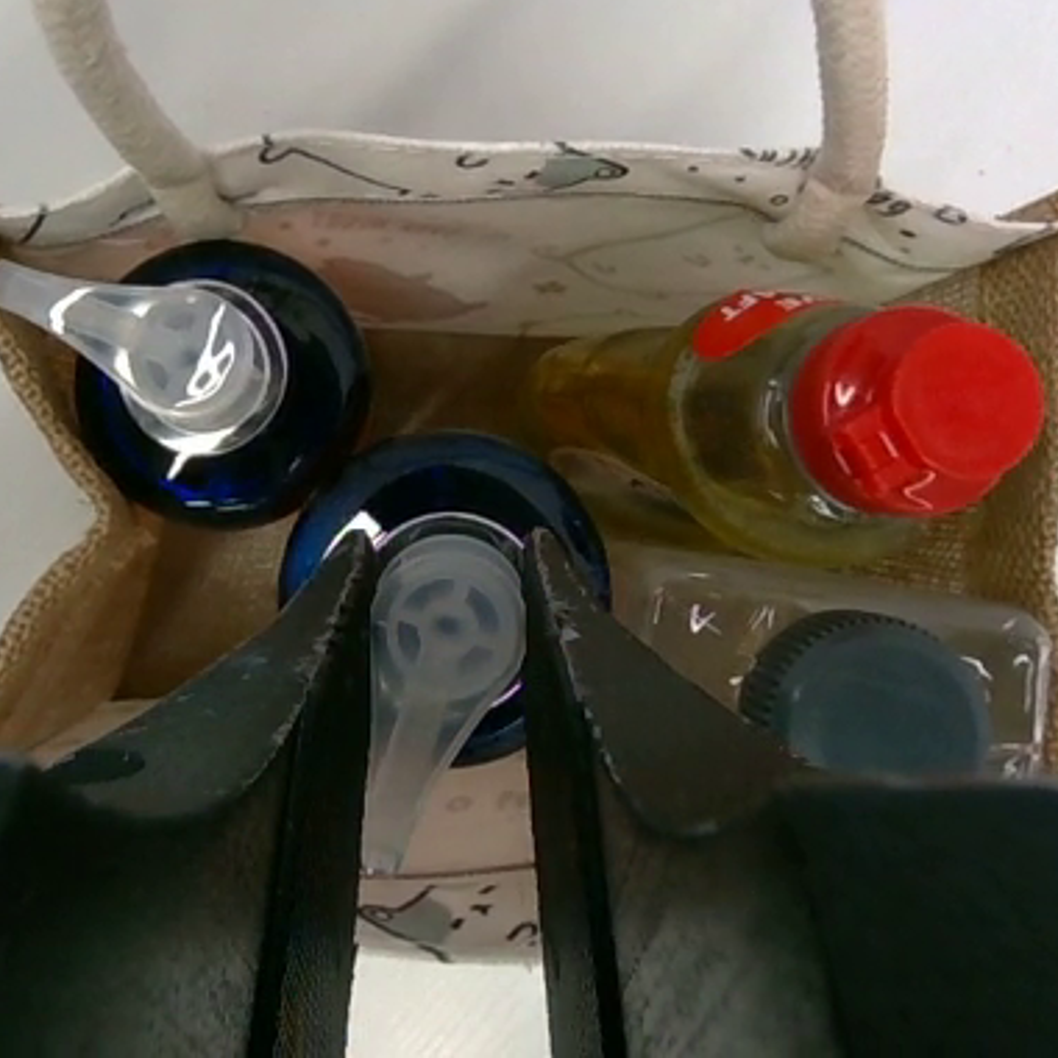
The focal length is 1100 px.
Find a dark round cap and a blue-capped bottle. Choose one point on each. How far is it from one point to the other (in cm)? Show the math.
Dark round cap: pixel (861, 694), depth ≈ 16.1 cm
Blue-capped bottle: pixel (226, 368), depth ≈ 16.1 cm
Difference across the image ≈ 10.5 cm
Depth difference = 16.1 - 16.1 = 0.0 cm
Distance = sqrt(difference across the image^2 + depth difference^2) = sqrt(10.5^2 + 0.0^2) = 10.5 cm
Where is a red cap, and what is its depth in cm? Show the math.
Pixel: (917, 402)
Opposite edges: (789, 410), (1042, 410)
Size in pixels = 1042 - 789 = 253 px
Physical size ≈ 3.3 cm
Distance from the camera = focal length * physical size / size in pixels = 1100 * 3.3 / 253 = 14.3 cm
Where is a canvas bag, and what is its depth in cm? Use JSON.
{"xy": [471, 251], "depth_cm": 25.0}
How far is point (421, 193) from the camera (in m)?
0.210
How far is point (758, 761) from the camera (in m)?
0.076
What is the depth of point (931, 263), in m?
0.211
